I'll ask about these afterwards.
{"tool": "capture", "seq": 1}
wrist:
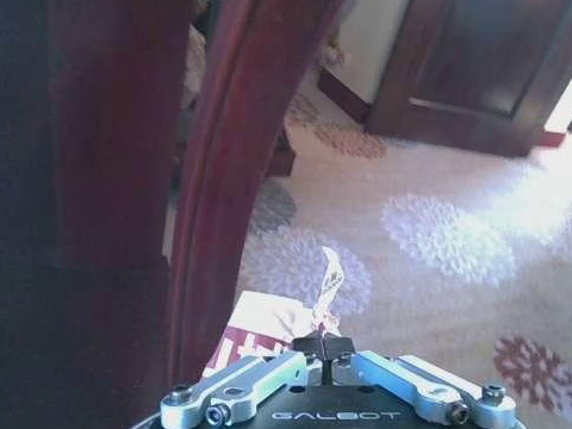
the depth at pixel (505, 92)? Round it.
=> about 197 centimeters
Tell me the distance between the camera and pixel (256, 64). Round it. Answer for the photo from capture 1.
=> about 34 centimeters
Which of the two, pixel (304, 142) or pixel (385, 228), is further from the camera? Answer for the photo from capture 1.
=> pixel (304, 142)
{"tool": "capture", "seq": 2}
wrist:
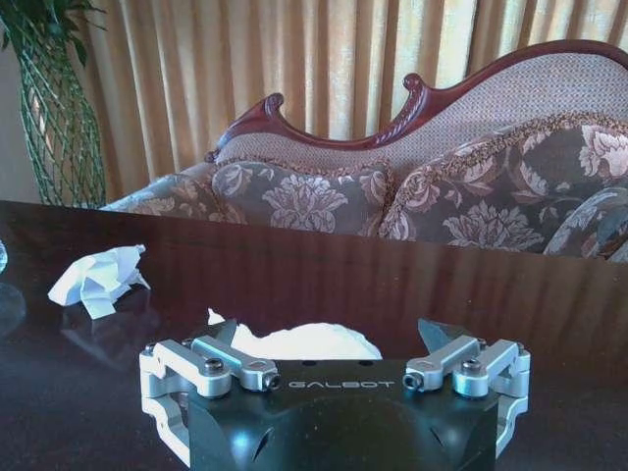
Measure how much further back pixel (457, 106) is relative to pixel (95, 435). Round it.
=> about 122 centimeters
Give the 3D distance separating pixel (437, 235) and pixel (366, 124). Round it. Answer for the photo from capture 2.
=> about 102 centimeters
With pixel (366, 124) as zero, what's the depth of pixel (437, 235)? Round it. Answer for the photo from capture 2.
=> about -81 centimeters
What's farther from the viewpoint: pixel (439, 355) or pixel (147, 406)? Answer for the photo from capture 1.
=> pixel (439, 355)
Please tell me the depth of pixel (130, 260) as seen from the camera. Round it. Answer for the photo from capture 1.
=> about 87 centimeters
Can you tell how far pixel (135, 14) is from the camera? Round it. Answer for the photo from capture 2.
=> about 215 centimeters
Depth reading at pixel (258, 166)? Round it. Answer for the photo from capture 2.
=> about 148 centimeters
